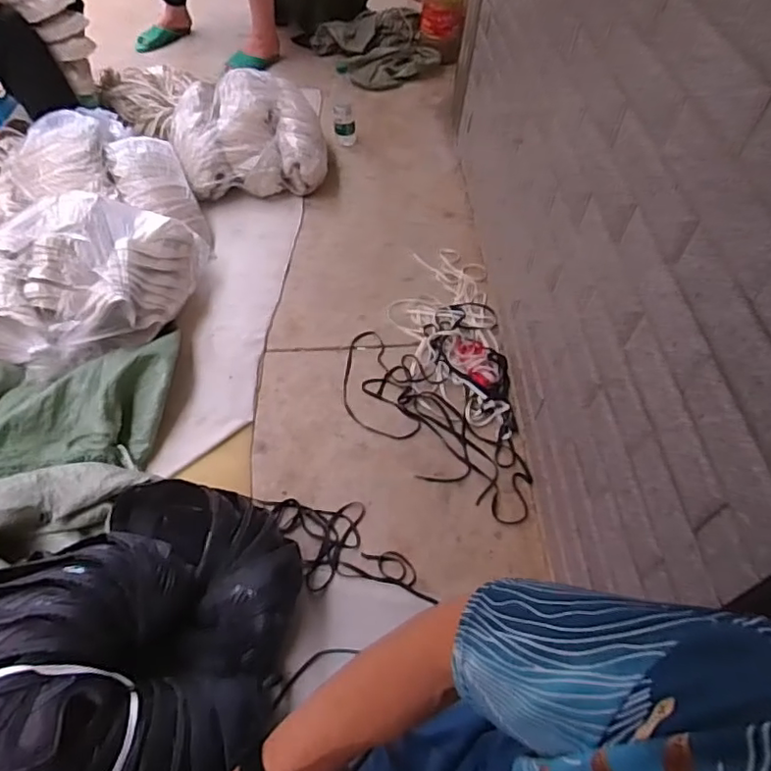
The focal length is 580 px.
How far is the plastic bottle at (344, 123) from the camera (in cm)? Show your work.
Edges: (342, 104), (346, 146)
Real span ≈ 12.6 cm
Span in the image = √((346 − 342)² + (146 − 104)²) = 42 px
Depth = focal length × real span / span in the image = 580 × 12.6 / 42 = 174.0 cm
